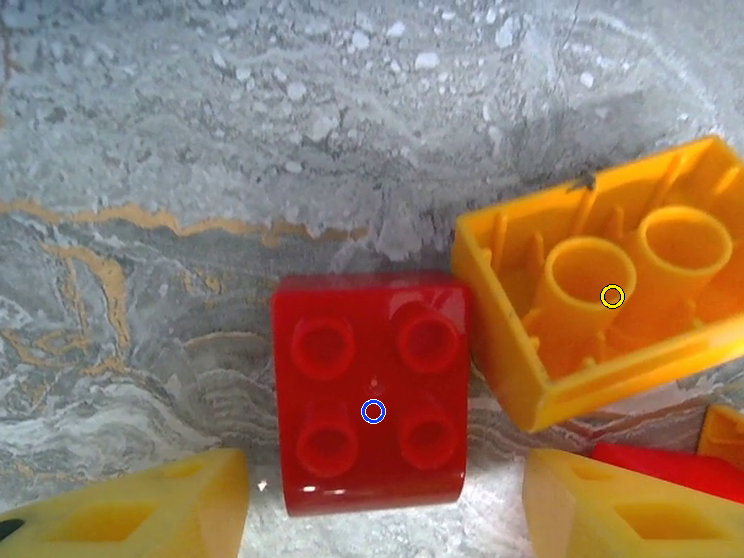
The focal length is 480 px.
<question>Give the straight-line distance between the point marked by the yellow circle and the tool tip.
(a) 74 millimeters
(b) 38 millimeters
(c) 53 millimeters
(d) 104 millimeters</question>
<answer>(c) 53 millimeters</answer>
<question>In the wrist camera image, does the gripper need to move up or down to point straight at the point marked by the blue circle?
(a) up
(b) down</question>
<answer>(a) up</answer>
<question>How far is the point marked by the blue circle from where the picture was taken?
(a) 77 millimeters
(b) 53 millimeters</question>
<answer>(a) 77 millimeters</answer>
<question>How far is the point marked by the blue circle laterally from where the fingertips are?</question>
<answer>2 millimeters left</answer>
